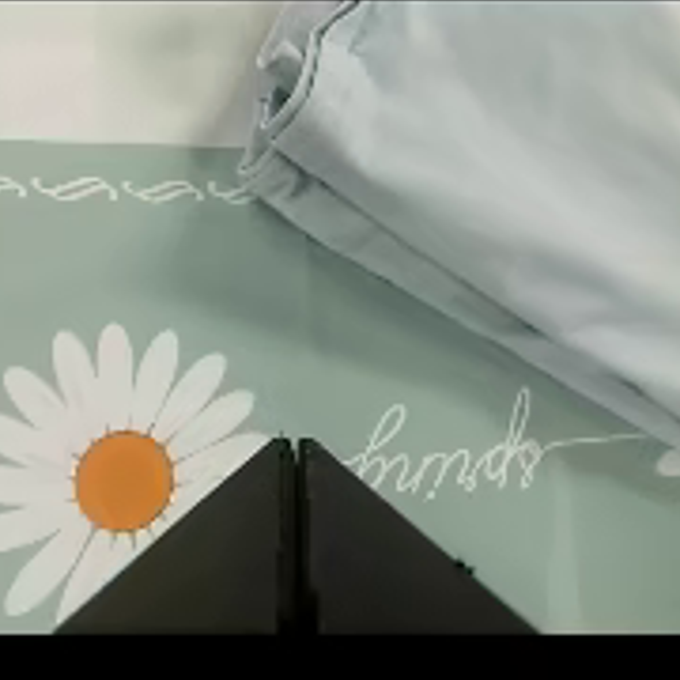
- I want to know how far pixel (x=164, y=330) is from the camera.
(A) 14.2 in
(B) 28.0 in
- (A)
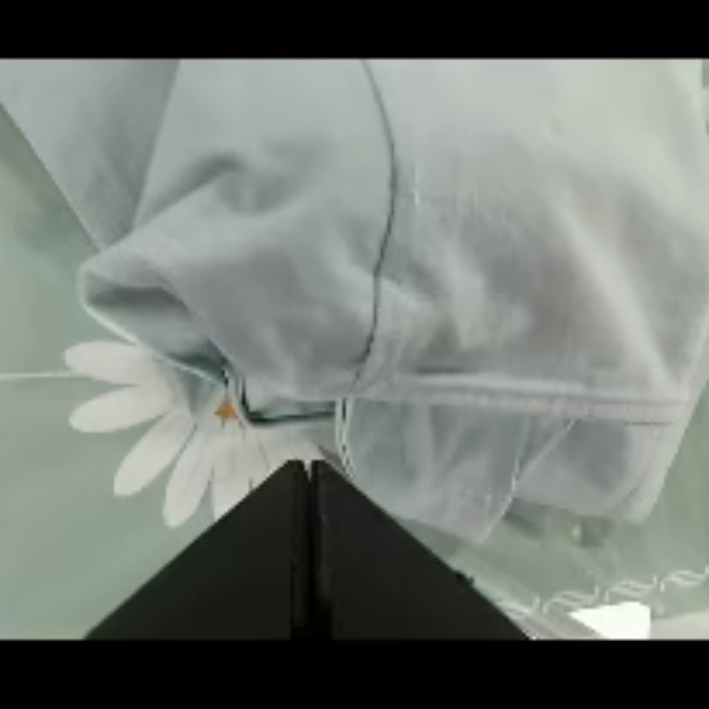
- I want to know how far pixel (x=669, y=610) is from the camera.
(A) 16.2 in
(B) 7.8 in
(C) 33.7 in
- (A)
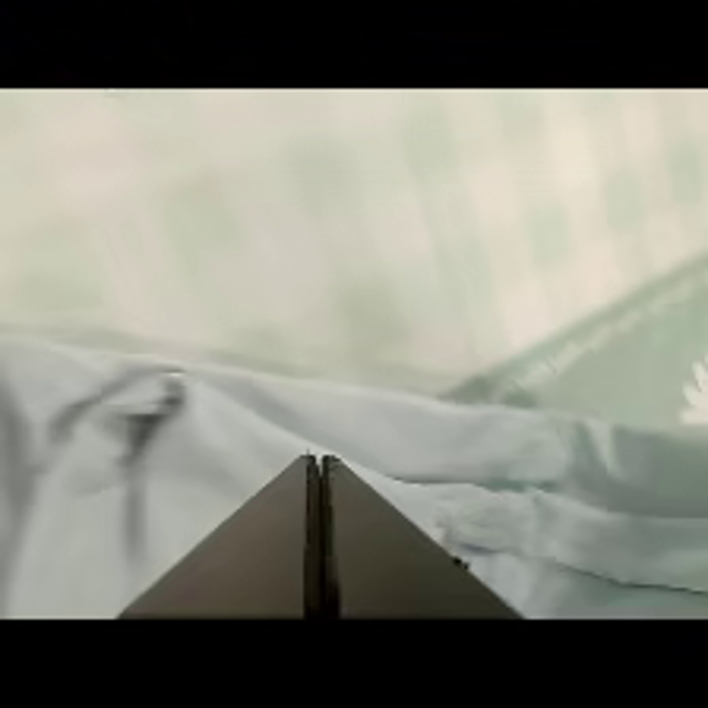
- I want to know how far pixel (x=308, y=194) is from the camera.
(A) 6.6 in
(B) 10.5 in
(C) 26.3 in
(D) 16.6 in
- (D)
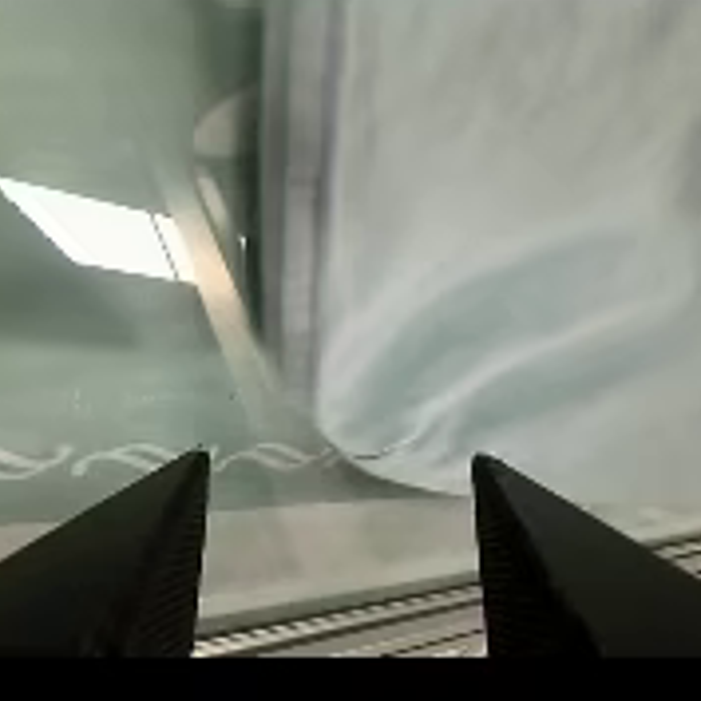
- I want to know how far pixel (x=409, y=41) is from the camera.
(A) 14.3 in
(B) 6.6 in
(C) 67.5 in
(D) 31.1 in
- (B)
